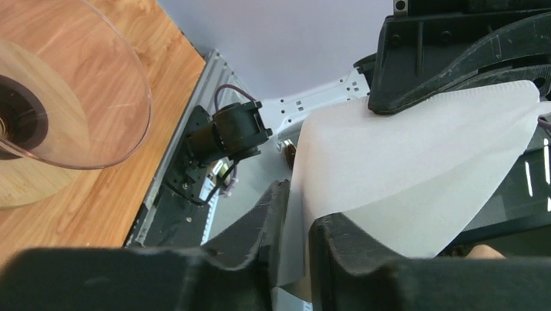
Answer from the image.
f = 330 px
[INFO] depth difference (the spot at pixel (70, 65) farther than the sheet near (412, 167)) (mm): 128
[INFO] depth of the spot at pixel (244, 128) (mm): 525
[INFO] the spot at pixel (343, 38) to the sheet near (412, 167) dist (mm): 711
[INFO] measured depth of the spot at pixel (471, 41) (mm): 187
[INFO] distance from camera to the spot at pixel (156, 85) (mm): 582
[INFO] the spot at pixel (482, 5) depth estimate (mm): 184
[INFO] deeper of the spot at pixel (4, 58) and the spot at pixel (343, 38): spot at pixel (343, 38)
